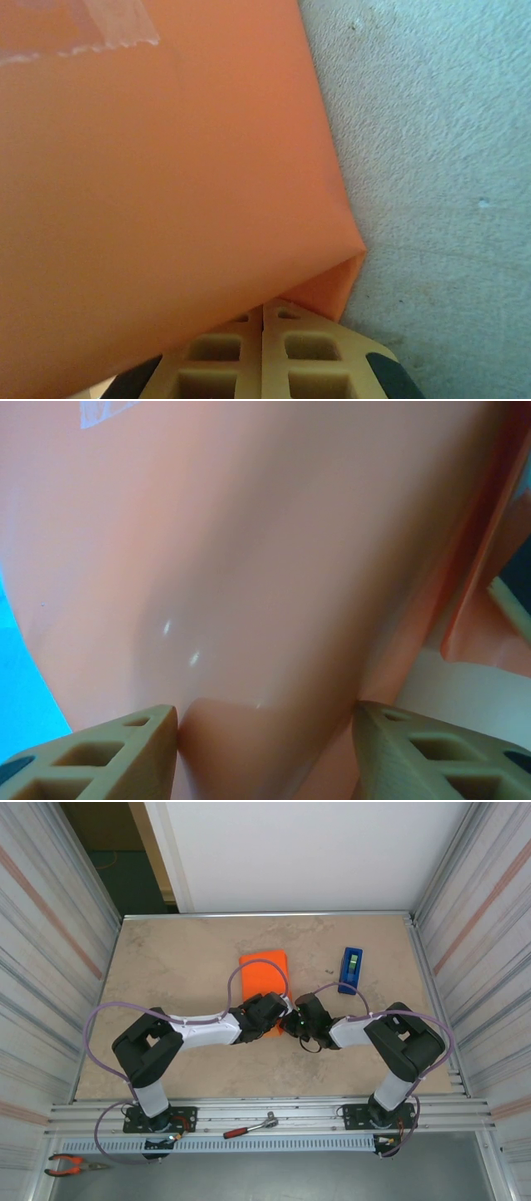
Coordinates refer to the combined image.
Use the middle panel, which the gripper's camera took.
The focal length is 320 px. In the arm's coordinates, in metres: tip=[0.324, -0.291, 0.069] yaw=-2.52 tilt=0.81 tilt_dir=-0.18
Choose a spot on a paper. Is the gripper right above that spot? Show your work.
Paper: pixel (249, 567)
Going straight down, the gripper lands at: (264, 716)
Offset right in the image ≈ 0.005 m, ignoring height (the point only appears left of the landing spot because of the viewpoint)
Offset up in the image ≈ 0.041 m
Image right, in the arm's axes = (cos(yaw), sin(yaw)) = (cos(-2.52), sin(-2.52)) = (-0.813, -0.582)
Image up, in the arm's axes = (-sin(yaw), cos(yaw)) = (0.582, -0.813)
Move = offset right × image right + offset up × image up = 0.005 × (-0.813, -0.582) + 0.041 × (0.582, -0.813) = (0.020, -0.036) m
Target = tip + move = (0.324, -0.291) + (0.020, -0.036) = (0.344, -0.327) m
Distance to move = √(0.020² + (-0.036)²) = 0.041 m
Lined up (within 0.02 m)? 0.041 ≥ 0.02, so no
